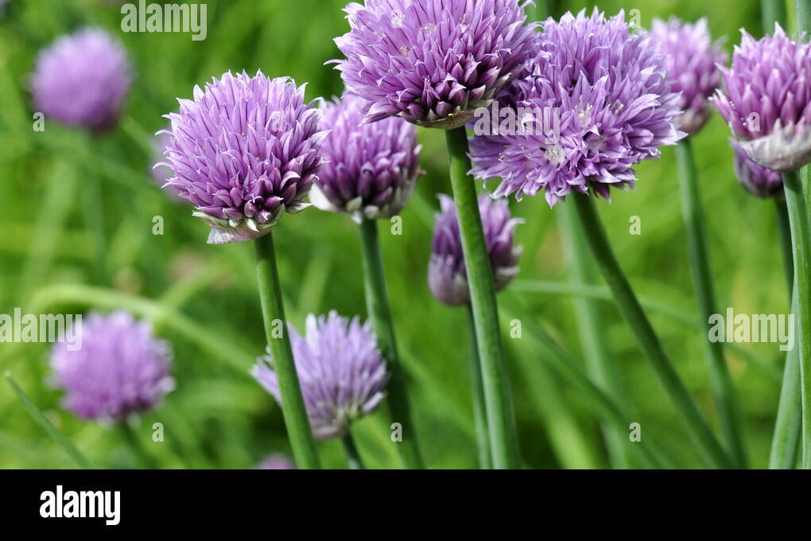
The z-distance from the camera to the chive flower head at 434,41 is 25.5cm.
